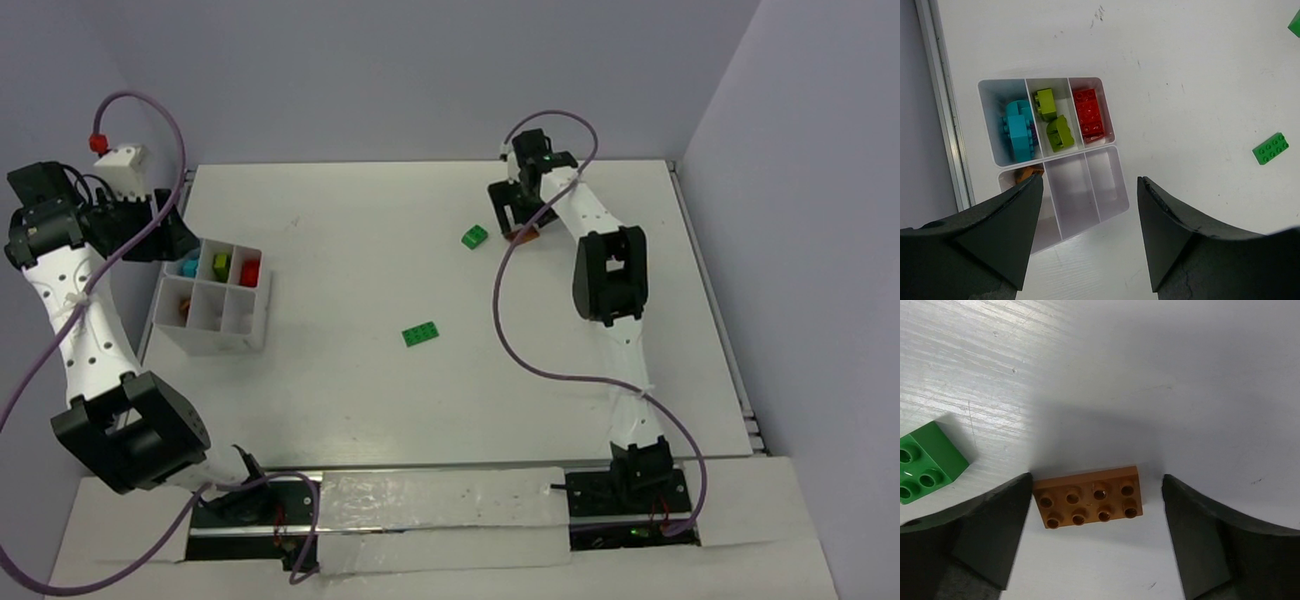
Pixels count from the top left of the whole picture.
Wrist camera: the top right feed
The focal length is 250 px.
**Question:** Is the surface at 1210,12 located more distant from the camera compared to the red brick located at 1089,111? (yes/no)
**Answer:** Yes

**Question:** What depth does the camera see the surface at 1028,130 at (centimeters)?
**Answer:** 29.3 cm

**Question:** quick check: the surface at 999,273 or the surface at 924,114 closer to cam?
**Answer:** The surface at 999,273

**Question:** What's the camera depth reading for the surface at 982,145 (centimeters)?
**Answer:** 37.8 cm

**Question:** Is the surface at 1004,116 further away from the camera than the surface at 1043,72? (yes/no)
**Answer:** No

